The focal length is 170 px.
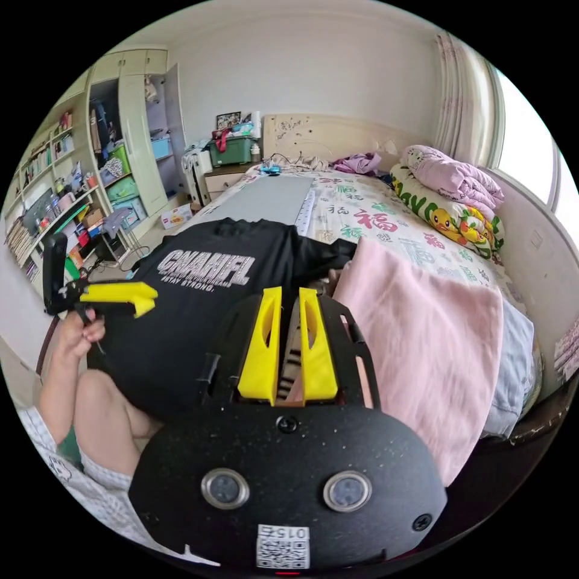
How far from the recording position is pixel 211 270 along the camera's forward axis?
508mm

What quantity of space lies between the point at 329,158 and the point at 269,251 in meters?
1.959

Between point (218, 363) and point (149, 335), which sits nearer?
point (218, 363)

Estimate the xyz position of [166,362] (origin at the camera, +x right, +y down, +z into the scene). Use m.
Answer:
(-0.287, 0.158, 0.318)

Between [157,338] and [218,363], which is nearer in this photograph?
[218,363]

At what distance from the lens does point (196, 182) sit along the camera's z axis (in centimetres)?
173.4

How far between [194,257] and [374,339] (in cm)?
60.9

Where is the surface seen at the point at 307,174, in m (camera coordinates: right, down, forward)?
(0.187, -1.173, 1.404)

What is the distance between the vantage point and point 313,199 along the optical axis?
918mm

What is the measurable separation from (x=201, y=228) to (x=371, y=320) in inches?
30.47

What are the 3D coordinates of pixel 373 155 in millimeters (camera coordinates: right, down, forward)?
(958, -1573, 1400)

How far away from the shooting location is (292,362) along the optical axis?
0.342 meters

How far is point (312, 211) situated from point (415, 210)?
78.0 centimetres

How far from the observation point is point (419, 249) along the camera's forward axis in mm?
607

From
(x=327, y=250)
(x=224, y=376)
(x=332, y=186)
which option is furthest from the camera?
(x=332, y=186)

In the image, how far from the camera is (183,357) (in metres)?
0.328

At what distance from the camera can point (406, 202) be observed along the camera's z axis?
99.3cm

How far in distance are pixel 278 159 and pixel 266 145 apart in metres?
0.451

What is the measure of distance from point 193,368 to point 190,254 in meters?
0.442

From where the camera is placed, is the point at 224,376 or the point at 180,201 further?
the point at 180,201

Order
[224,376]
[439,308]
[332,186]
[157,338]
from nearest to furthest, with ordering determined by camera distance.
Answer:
[224,376] < [439,308] < [157,338] < [332,186]

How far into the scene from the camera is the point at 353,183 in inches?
47.95

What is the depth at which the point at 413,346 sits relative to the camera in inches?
7.72
